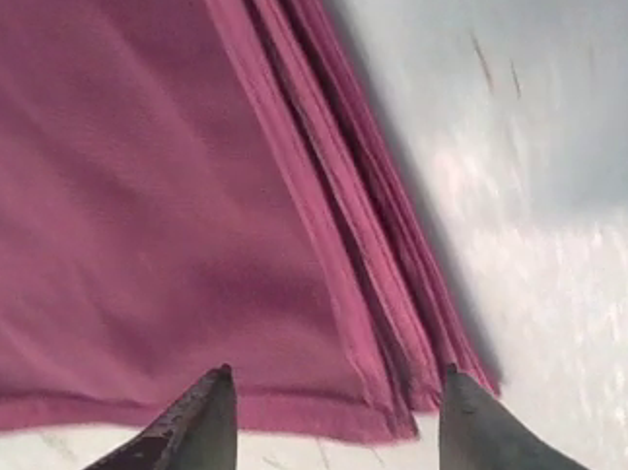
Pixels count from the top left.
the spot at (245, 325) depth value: 20 cm
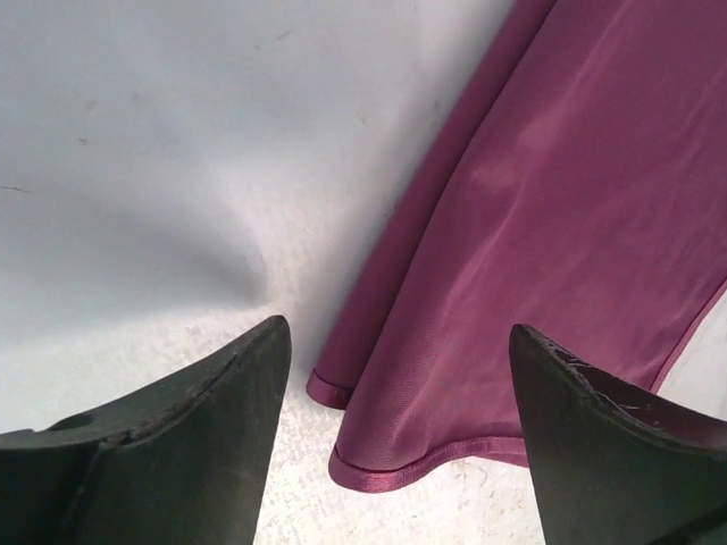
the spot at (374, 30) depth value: 13 cm
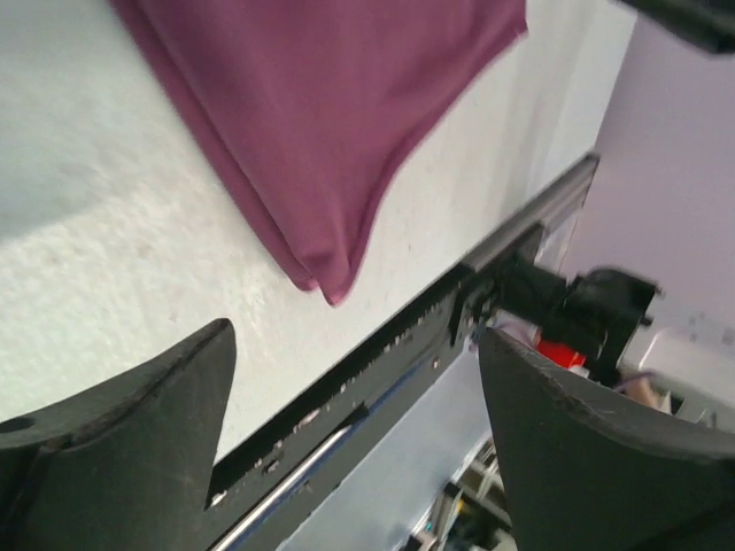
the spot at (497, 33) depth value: 31 cm
